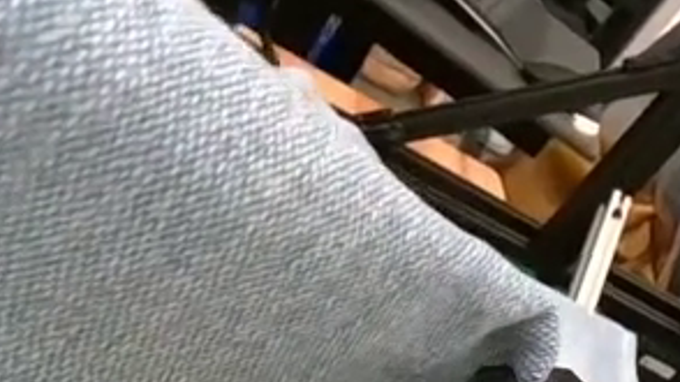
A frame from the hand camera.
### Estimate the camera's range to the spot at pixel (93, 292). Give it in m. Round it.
The spot at pixel (93, 292) sits about 0.10 meters away.

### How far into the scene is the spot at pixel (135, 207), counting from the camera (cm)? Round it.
The camera is 10 centimeters from the spot at pixel (135, 207).

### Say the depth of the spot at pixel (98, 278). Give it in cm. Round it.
I'd say 10 centimeters.

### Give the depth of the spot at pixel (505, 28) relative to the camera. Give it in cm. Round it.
Roughly 101 centimeters.

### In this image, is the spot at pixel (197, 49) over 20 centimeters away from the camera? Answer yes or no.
No.

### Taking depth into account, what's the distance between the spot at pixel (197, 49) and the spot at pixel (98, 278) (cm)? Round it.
Around 3 centimeters, point to point.

